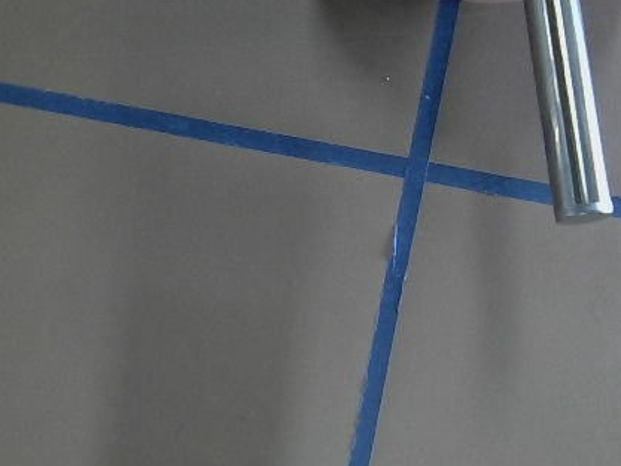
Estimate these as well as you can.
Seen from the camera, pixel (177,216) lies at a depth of 353 millimetres.
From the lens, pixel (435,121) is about 341 millimetres away.
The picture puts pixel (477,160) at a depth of 338 millimetres.
